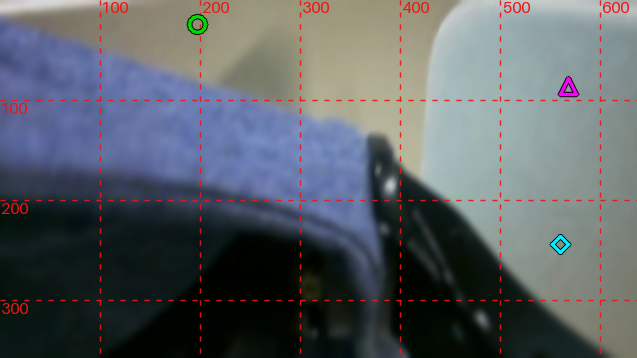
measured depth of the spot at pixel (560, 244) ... 37.7 cm.
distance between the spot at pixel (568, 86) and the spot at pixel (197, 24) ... 27.1 cm.
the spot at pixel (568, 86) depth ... 32.7 cm.
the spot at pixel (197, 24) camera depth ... 34.6 cm.
